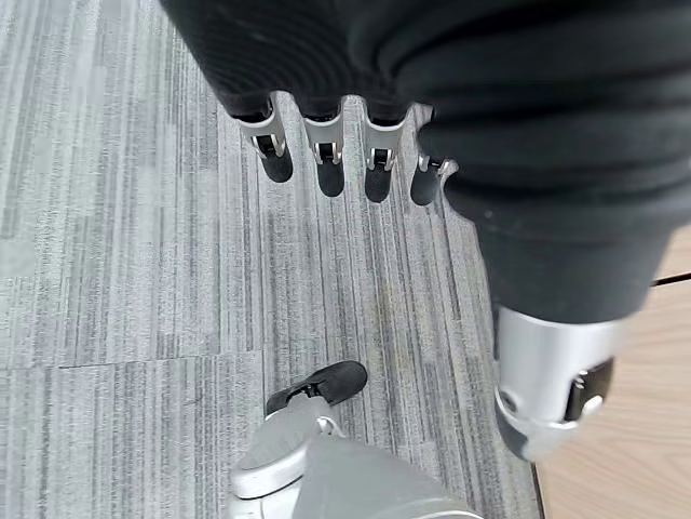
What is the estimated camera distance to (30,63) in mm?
650

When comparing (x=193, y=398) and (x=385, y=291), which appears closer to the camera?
(x=193, y=398)

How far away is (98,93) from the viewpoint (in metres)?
0.666

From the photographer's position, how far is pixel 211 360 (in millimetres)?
598

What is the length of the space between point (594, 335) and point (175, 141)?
30.79 inches

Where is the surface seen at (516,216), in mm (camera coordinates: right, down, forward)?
(29, -11, 61)

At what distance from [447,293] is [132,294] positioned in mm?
605

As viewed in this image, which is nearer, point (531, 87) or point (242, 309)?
point (531, 87)

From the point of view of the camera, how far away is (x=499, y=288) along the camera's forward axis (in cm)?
7.6

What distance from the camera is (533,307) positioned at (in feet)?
0.234

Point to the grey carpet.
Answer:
(120,216)

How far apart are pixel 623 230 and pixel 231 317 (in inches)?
24.84

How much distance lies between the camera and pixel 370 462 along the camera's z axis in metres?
0.206

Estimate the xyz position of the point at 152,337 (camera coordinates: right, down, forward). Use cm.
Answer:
(-34.5, 10.2, 58.7)

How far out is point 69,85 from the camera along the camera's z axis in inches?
25.85

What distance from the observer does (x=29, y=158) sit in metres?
0.611

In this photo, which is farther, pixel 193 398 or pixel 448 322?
pixel 448 322
